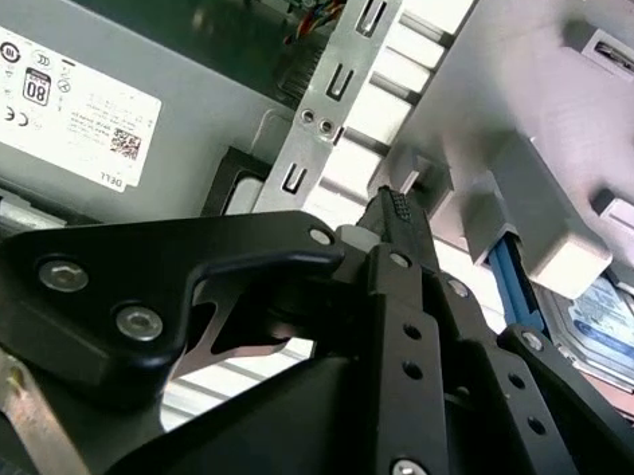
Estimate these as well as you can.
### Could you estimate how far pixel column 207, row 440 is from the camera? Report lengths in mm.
about 66 mm

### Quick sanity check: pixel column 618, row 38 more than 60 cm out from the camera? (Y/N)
N

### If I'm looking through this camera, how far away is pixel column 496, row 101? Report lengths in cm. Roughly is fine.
about 33 cm

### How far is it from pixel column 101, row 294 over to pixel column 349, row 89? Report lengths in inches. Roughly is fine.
about 5 in

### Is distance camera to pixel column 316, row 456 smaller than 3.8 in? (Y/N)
Y

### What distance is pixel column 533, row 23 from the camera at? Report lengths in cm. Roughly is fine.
about 31 cm

